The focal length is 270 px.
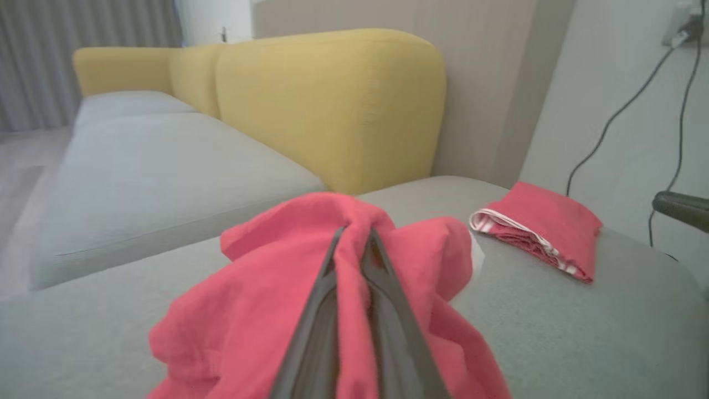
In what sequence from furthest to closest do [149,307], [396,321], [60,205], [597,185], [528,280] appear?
[597,185]
[60,205]
[528,280]
[149,307]
[396,321]

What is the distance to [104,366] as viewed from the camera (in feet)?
0.656

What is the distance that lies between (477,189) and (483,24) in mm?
418

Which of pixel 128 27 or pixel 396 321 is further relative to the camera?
pixel 128 27

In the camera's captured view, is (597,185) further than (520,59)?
Yes

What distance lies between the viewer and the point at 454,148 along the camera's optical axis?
30.87 inches

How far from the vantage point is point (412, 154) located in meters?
0.724

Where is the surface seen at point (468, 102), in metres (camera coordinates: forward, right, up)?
(0.723, 0.306, 0.294)

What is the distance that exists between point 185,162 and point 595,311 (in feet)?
2.651

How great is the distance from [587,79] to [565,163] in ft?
0.743

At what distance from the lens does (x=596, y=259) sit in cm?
38.1

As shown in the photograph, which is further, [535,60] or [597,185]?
[597,185]

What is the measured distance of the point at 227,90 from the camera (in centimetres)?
121.4

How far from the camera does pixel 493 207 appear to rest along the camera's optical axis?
41.0cm

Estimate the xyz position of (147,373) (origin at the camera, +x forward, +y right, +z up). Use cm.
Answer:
(19.7, -15.9, -12.4)

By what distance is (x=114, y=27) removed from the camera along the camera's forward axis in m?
2.505

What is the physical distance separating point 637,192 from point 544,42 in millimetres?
446

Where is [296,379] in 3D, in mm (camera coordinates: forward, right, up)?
(52, -12, -33)

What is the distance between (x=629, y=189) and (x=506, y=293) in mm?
666

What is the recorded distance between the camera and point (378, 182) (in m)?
0.691

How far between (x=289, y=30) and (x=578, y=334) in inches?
58.35

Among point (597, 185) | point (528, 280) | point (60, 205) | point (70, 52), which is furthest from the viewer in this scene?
point (70, 52)

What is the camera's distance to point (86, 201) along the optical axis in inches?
18.92
